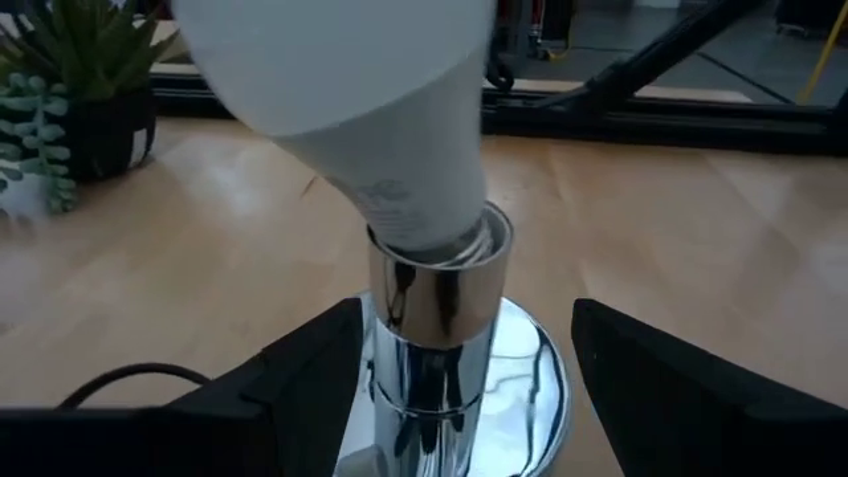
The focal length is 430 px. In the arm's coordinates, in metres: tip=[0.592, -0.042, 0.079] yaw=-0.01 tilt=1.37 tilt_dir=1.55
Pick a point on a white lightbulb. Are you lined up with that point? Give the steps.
White lightbulb: pixel (359, 93)
Going straight down, the gripper lands at: (466, 316)
Offset right in the image: about -0.024 m
Offset up in the image: about -0.010 m (measured in the arm's xy plane; from this camera angle, the point appears above the landing spot)
Image right, in the arm's axes = (cos(yaw), sin(yaw)) = (cos(-0.01), sin(-0.01)) = (1.000, -0.010)
Image up, in the arm's axes = (-sin(yaw), cos(yaw)) = (0.010, 1.000)
Move = offset right * image right + offset up * image up = -0.024 * (1.000, -0.010) + (-0.010) * (0.010, 1.000) = (-0.024, -0.010) m
Goal = tip + move = (0.592, -0.042) + (-0.024, -0.010) = (0.568, -0.052) m
Length of the move = sqrt((-0.024)^2 + (-0.010)^2) = 0.026 m
Lined up (within 0.02 m)? 0.026 >= 0.02, so no
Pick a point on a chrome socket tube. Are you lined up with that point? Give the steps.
Chrome socket tube: pixel (437, 318)
Going straight down, the gripper lands at: (466, 316)
Offset right in the image: about -0.007 m
Offset up in the image: about 0.000 m
Image right, in the arm's axes = (cos(yaw), sin(yaw)) = (cos(-0.01), sin(-0.01)) = (1.000, -0.010)
Image up, in the arm's axes = (-sin(yaw), cos(yaw)) = (0.010, 1.000)
Move = offset right * image right + offset up * image up = -0.007 * (1.000, -0.010) + 0.000 * (0.010, 1.000) = (-0.007, 0.000) m
Goal = tip + move = (0.592, -0.042) + (-0.007, 0.000) = (0.585, -0.042) m
Length of the move = sqrt((-0.007)^2 + 0.000^2) = 0.007 m
Lined up (within 0.02 m)? 0.007 < 0.02, so yes
